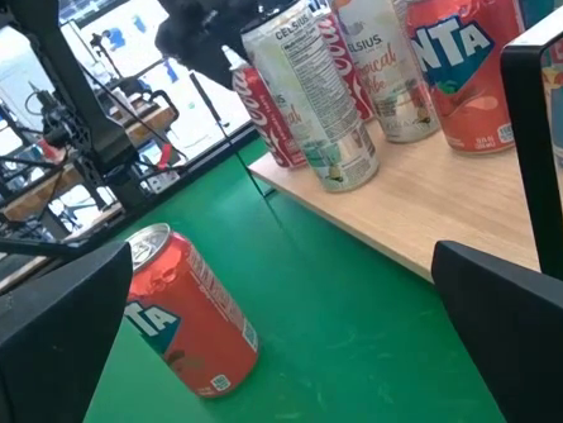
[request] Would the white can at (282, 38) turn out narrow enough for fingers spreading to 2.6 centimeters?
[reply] No.
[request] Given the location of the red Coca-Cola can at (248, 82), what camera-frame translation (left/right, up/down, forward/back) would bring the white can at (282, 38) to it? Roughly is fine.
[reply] 3 centimeters to the left, 0 centimeters down, 11 centimeters forward.
